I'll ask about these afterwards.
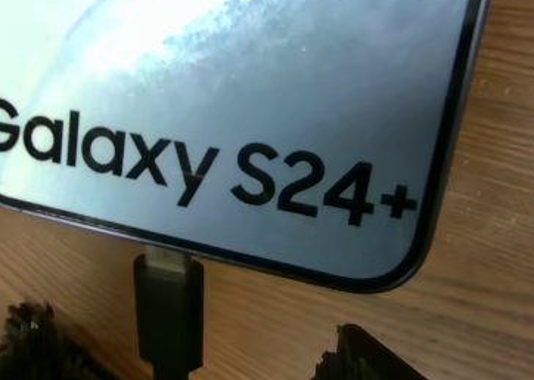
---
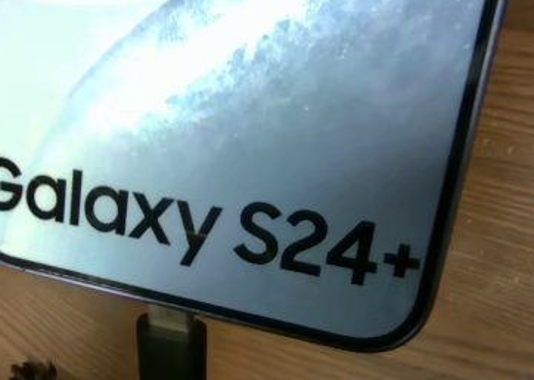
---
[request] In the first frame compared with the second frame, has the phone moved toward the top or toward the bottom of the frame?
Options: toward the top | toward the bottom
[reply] toward the top
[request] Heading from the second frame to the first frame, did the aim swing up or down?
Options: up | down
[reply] down
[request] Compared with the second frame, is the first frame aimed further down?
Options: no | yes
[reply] yes
